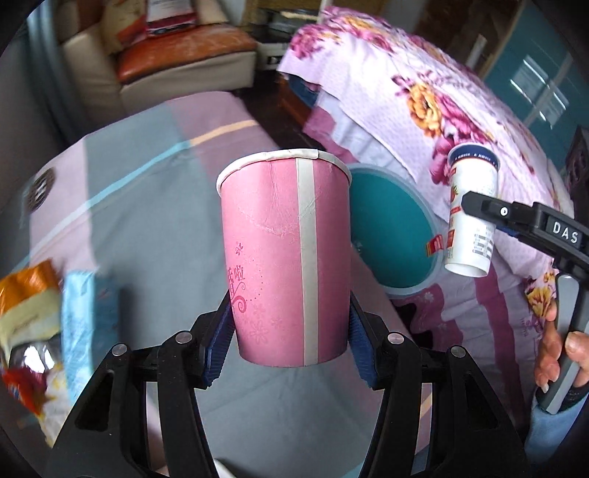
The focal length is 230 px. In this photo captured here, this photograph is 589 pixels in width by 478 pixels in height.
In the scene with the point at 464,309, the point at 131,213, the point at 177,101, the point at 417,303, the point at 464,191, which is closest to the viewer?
the point at 464,191

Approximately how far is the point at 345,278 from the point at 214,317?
2.29 inches

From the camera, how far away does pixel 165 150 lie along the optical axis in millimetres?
244

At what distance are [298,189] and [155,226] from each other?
0.18 meters

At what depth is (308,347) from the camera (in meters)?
0.08

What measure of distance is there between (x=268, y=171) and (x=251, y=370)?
16.0 centimetres

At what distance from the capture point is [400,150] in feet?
1.40

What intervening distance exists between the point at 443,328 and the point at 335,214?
0.64 metres

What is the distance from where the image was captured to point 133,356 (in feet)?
0.21

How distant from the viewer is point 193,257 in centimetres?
19.7

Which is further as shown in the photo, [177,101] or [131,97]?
[131,97]

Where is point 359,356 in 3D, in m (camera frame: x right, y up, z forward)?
(0.029, -0.048, 0.080)

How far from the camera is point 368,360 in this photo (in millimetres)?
70

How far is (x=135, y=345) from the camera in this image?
0.505ft

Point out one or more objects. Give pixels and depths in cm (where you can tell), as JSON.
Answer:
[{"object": "bin", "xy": [397, 236], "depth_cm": 44.4}, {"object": "pink paper cup", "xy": [288, 257], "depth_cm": 8.3}, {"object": "blue carton", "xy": [88, 324]}, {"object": "ALDI cup", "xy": [468, 220], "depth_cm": 13.2}]

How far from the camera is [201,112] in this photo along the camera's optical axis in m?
0.29

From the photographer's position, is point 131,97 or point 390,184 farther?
point 131,97

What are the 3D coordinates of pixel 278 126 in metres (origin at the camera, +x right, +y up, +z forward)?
(-0.049, 0.575, 1.046)
